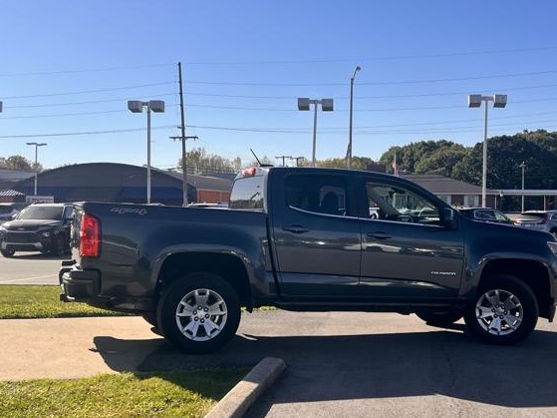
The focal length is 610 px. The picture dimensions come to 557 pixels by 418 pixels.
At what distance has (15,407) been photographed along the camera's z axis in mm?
4751

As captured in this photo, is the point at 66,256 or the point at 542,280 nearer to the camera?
the point at 542,280

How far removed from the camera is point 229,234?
667 cm

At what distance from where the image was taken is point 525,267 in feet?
25.2

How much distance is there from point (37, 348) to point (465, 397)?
15.1 feet

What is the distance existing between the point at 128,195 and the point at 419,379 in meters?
58.9

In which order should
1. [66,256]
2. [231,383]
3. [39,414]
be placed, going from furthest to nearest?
[66,256] > [231,383] > [39,414]

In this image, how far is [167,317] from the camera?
655cm

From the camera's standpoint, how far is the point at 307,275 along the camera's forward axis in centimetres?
683

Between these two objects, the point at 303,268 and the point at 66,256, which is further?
the point at 66,256

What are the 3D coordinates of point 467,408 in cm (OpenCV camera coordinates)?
(159, 167, 511)

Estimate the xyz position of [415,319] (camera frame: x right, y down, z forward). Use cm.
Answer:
(211, 171, 940)

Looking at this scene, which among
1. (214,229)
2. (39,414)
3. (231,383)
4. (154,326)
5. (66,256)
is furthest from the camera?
(66,256)

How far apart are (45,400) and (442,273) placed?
14.7 feet

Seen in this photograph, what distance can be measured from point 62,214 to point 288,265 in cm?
1613

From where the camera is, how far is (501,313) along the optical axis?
7.47 metres

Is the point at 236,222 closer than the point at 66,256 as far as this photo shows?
Yes

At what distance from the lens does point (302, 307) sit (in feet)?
22.7

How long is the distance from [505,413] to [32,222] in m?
18.1

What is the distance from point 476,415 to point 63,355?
14.0ft

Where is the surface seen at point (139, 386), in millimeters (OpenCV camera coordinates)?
(-1204, 1532, 5312)

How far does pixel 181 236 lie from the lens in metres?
6.56

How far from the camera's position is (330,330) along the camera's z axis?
27.4 feet
